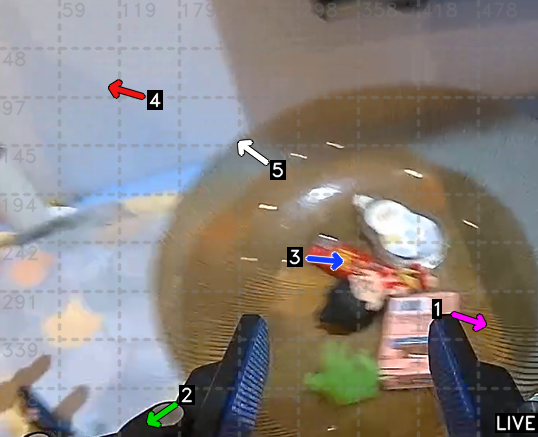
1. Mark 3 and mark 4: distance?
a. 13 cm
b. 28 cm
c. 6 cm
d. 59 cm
b. 28 cm
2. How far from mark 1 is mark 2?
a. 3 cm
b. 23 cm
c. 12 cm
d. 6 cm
b. 23 cm
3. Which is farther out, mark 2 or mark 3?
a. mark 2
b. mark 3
b. mark 3
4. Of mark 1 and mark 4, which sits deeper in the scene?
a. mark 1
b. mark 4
b. mark 4
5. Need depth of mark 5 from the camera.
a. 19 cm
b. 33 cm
b. 33 cm
